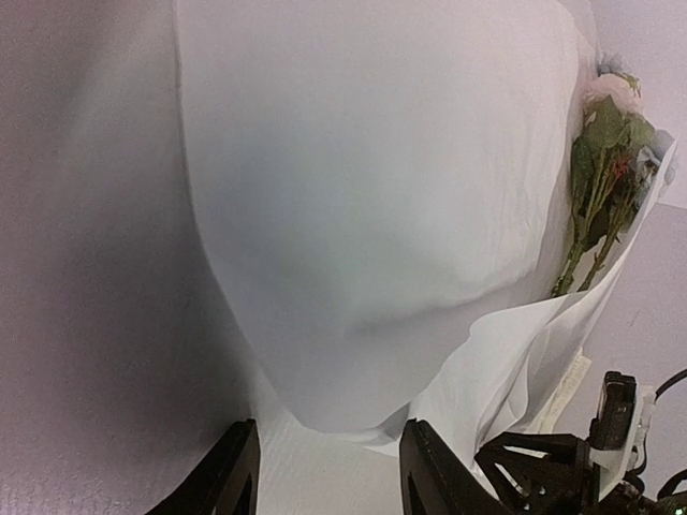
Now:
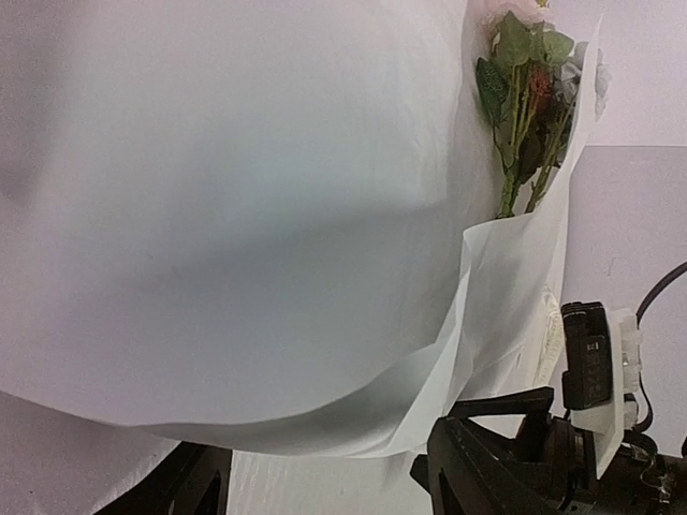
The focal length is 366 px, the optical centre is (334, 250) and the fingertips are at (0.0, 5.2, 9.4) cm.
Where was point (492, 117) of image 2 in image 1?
[575, 192]
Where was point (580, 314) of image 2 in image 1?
[619, 385]
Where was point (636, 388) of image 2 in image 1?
[640, 444]
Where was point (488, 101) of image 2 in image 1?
[576, 177]
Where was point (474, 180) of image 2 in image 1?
[552, 249]
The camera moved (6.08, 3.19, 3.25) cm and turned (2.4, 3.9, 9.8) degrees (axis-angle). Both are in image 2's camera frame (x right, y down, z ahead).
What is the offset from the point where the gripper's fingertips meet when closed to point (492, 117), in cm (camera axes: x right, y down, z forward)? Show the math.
Match in image 1: (575, 192)
Lens distortion: noticeable, but triangulation still works here
Without the rotation = (575, 192) rotated by (-2.4, -3.9, -9.8) degrees = (528, 173)
Shift in y = 173 - 117 = 56 px
Pixels from centre = 173 - 250 = -77 px
Depth = (focal length · move down - pixels from centre · move ahead) / shift = (366 · 3.19 - (-77) · 3.25) / 56 = (1167.54 - (-250.25)) / 56 = 1417.79 / 56 = 25.3 cm
Right of the camera ≈ 12.3 cm
Down from the camera ≈ -10.4 cm
From the fingertips = (right, down, depth) - fingertips = (12.3, -10.4, 25.3) - (0.0, 5.2, 9.4) = (12.3, -15.6, 15.9) cm
Between the fingers? no
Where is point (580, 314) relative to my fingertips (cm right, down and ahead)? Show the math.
Match in image 1: (619, 385)
Lens distortion: too large to triangulate
Estimated depth ≈ 14.7 cm
Right of the camera ≈ 11.8 cm
Down from the camera ≈ 3.1 cm
From the fingertips = (right, down, depth) - fingertips = (11.8, 3.1, 14.7) - (0.0, 5.2, 9.4) = (11.8, -2.1, 5.3) cm
Between the fingers? no
